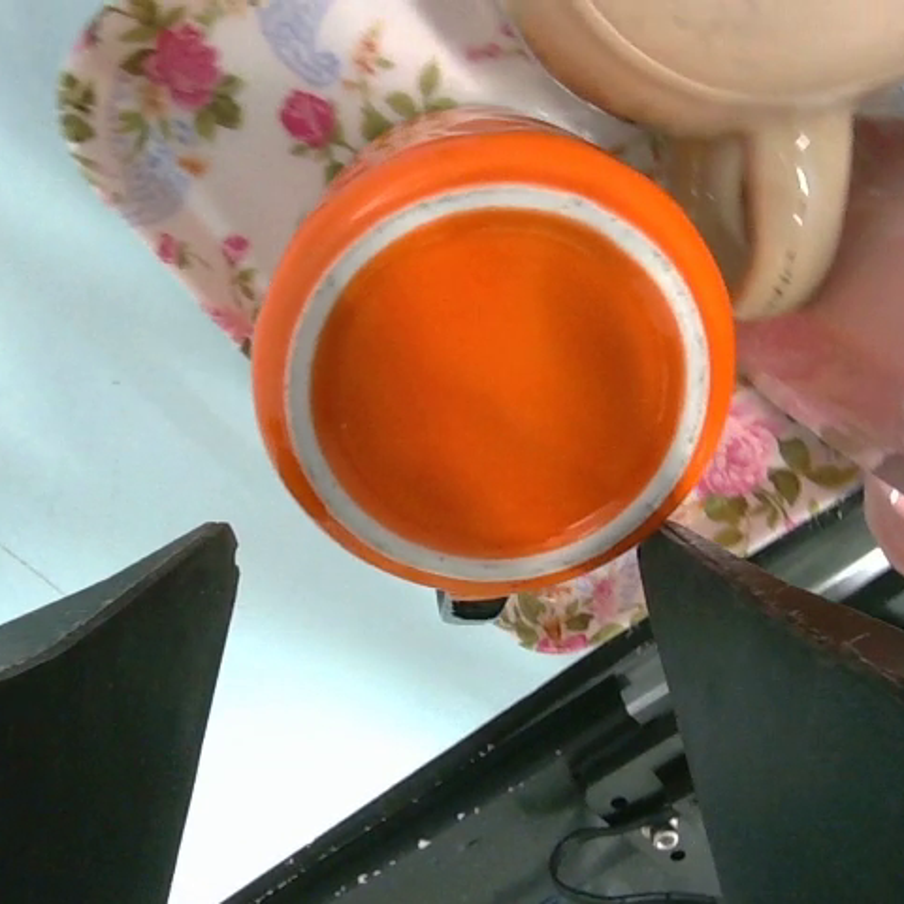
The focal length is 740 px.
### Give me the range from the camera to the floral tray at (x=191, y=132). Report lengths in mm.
I'd say 179 millimetres.

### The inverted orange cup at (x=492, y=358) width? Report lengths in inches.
Just about 3.0 inches.

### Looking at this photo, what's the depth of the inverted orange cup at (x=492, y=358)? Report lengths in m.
Roughly 0.115 metres from the viewpoint.

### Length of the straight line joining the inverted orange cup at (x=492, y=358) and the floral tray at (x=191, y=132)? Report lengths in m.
Looks like 0.115 metres.

